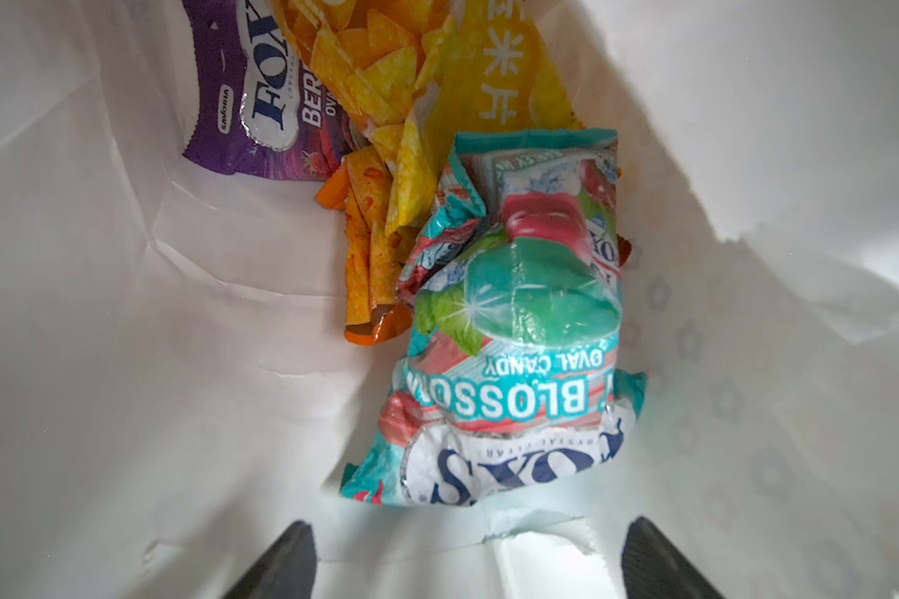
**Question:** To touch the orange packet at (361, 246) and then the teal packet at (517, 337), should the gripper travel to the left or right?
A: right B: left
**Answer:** A

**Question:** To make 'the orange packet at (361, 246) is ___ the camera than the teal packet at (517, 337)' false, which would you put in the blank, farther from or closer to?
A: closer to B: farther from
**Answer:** A

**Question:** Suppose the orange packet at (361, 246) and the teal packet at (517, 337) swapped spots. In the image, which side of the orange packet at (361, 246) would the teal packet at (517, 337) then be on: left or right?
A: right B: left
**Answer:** B

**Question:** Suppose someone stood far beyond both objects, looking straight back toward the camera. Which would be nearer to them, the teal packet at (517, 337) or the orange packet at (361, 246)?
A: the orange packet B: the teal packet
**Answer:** A

